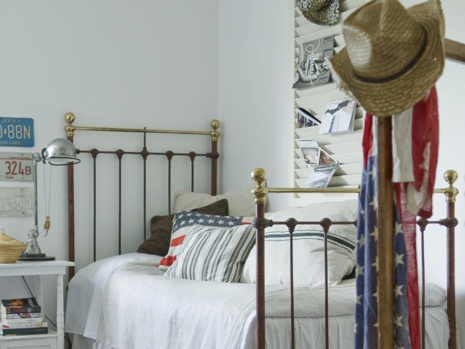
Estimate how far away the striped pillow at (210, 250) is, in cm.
357.6
